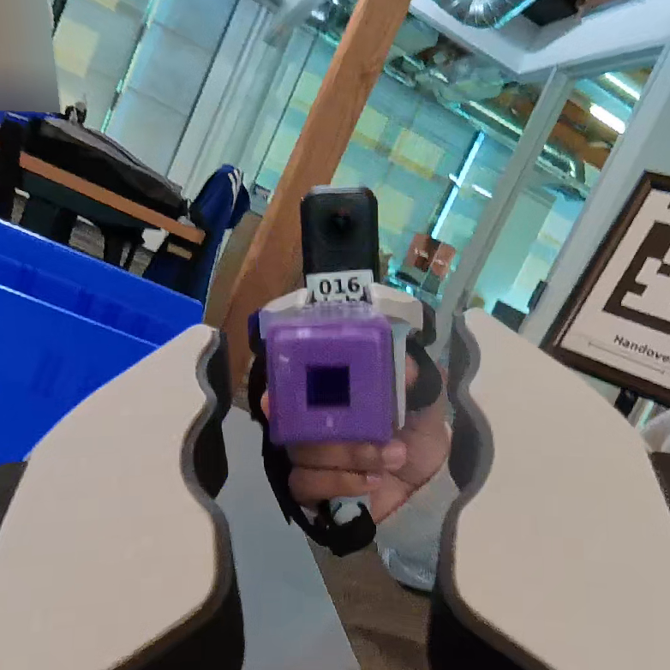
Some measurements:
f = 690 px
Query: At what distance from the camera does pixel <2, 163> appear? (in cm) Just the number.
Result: 158.9
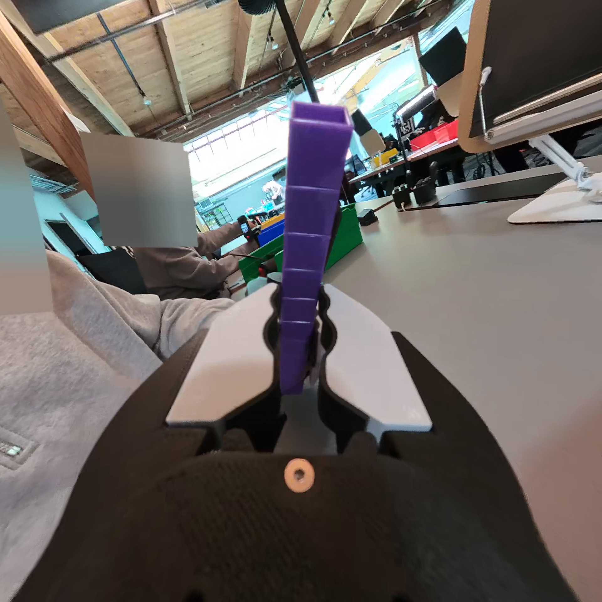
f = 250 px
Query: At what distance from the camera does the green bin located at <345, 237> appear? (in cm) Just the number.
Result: 64.2
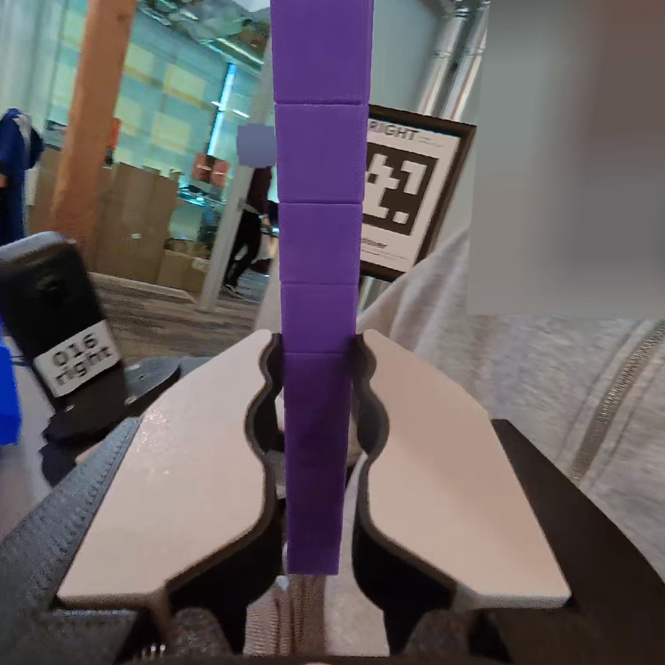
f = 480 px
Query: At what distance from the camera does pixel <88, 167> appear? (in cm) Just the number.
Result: 257.0
